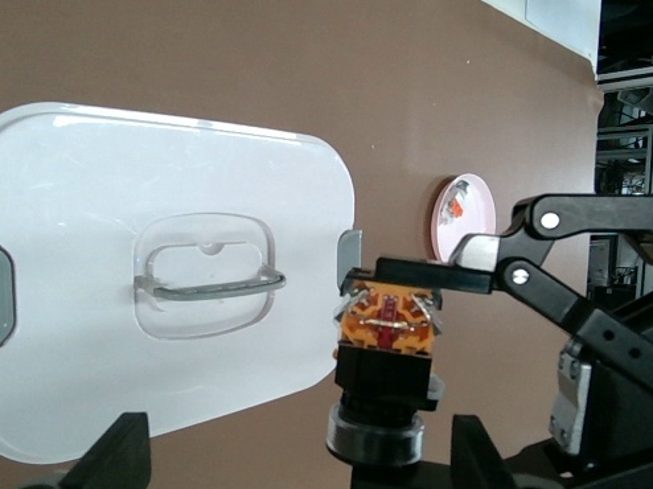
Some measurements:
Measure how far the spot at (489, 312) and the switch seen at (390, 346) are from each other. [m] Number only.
0.849
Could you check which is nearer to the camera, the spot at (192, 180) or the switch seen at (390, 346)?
switch seen at (390, 346)
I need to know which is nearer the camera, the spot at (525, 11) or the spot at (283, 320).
spot at (283, 320)
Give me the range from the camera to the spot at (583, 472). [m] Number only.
0.190
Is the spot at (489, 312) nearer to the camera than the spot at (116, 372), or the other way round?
spot at (116, 372)
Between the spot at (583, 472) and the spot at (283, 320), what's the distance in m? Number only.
0.298
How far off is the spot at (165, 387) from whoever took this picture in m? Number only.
0.384
